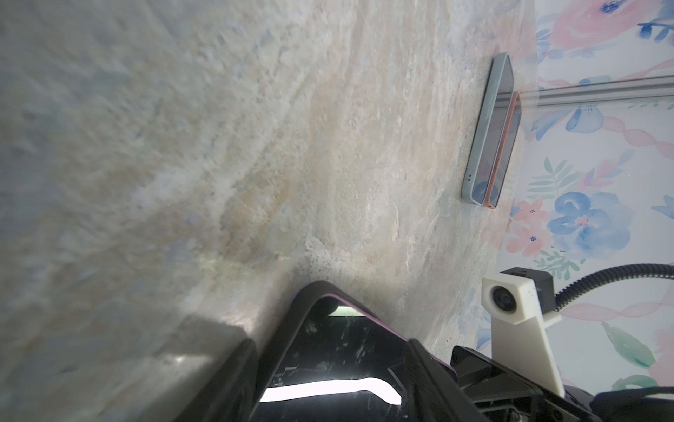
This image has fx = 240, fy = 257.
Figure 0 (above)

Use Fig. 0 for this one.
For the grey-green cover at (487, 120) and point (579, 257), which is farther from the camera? Point (579, 257).
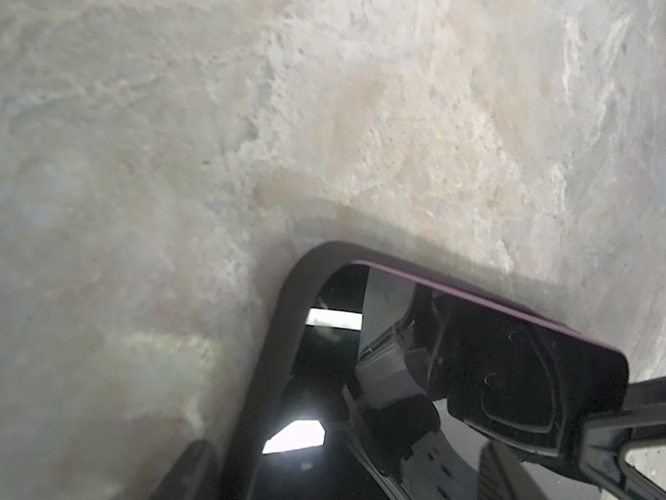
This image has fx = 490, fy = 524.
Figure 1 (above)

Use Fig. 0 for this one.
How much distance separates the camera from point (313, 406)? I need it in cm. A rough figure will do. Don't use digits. Eleven centimetres.
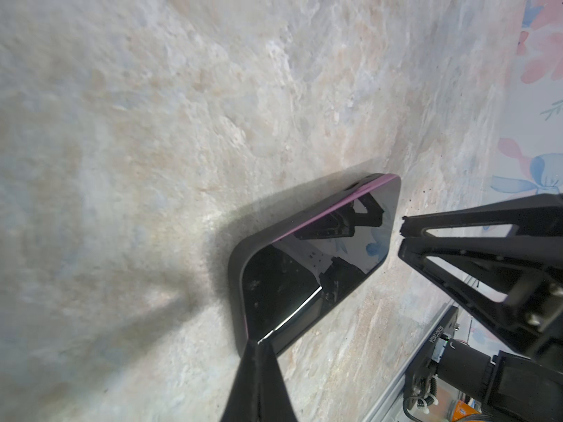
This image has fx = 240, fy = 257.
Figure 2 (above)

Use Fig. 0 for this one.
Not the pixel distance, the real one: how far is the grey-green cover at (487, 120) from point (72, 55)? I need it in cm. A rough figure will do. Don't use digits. Thirty centimetres.
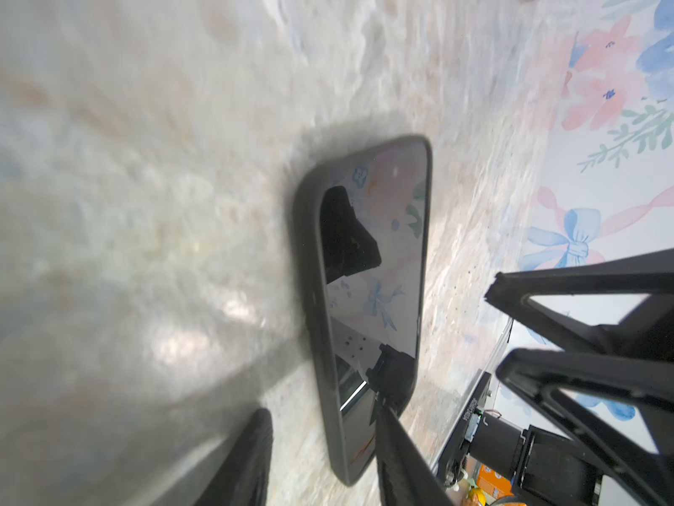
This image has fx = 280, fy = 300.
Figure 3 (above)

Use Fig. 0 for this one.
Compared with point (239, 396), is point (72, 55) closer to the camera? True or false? True.
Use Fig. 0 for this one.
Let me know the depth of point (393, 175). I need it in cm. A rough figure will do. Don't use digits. Fifteen centimetres.
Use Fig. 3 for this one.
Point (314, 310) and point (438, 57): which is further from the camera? Point (438, 57).
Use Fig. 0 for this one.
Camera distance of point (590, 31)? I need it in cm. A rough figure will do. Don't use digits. Forty-one centimetres.
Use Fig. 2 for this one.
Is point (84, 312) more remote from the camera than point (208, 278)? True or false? False.
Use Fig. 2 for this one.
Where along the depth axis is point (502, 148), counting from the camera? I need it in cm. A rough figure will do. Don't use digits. Fifty-four centimetres.
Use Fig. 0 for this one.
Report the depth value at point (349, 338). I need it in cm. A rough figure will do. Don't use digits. Twelve centimetres.
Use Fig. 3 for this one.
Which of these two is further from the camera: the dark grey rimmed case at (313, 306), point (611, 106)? Point (611, 106).
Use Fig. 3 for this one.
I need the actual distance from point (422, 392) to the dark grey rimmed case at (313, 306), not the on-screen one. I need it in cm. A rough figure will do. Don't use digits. Eighteen centimetres.
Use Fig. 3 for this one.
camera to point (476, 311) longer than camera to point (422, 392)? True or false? True.
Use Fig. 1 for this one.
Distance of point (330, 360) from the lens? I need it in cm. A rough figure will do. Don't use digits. Eleven centimetres.
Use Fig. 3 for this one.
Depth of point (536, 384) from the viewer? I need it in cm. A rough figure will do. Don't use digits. Ten centimetres.
